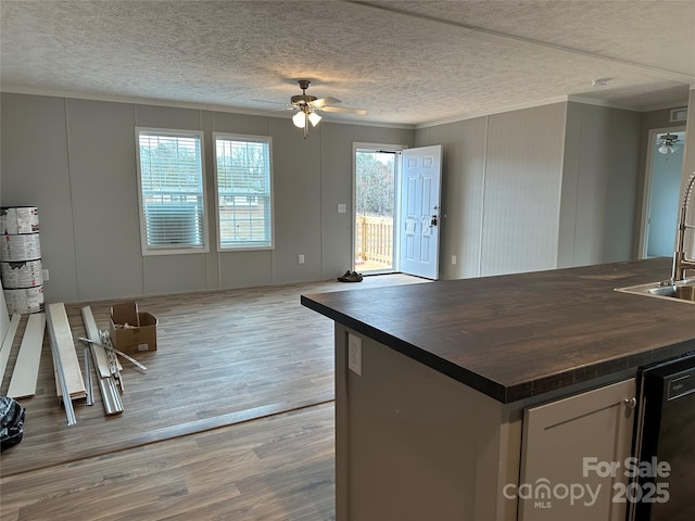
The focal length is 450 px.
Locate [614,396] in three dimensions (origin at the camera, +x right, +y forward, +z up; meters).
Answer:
(0.67, 1.14, -0.34)

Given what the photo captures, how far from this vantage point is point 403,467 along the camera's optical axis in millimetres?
1330

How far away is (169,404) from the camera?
9.39ft

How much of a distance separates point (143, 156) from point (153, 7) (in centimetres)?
312

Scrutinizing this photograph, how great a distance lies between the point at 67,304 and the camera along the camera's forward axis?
5.33 m

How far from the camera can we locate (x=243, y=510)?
191 cm

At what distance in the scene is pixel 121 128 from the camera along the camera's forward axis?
546 cm

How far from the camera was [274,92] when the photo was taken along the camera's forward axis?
5.13 m

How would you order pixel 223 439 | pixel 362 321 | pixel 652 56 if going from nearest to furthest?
pixel 362 321 < pixel 223 439 < pixel 652 56

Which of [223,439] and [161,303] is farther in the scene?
[161,303]

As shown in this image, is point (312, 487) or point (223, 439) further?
point (223, 439)

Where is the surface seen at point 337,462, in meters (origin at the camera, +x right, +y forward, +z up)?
(-0.04, 1.65, -0.74)

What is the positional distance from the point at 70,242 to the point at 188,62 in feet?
9.17

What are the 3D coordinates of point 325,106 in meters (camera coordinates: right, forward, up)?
(-0.23, 4.63, 1.57)

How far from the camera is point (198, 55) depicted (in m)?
3.76

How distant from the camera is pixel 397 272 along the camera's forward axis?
7.87 meters

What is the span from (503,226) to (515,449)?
552 centimetres

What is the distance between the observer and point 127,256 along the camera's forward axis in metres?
5.66

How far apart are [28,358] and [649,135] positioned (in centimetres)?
719

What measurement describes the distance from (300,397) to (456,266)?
4.59 metres

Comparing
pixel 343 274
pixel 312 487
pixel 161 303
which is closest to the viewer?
pixel 312 487

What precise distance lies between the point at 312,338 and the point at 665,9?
11.6ft

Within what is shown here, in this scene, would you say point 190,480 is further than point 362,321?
Yes
